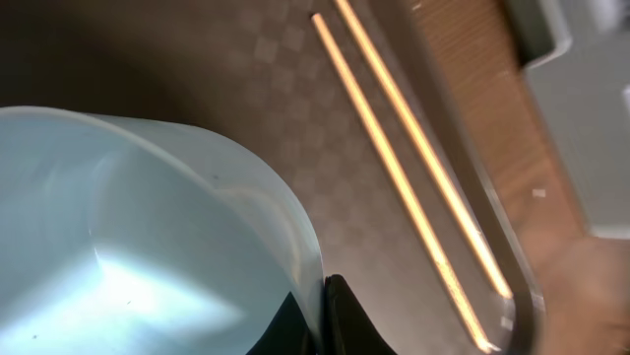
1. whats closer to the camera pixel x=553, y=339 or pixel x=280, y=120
Pixel x=280, y=120
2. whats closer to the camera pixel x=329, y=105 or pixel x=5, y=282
Pixel x=5, y=282
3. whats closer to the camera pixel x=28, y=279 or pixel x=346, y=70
Pixel x=28, y=279
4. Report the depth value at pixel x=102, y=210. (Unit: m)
0.122 m
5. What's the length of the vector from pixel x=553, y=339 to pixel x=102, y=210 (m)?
0.323 m
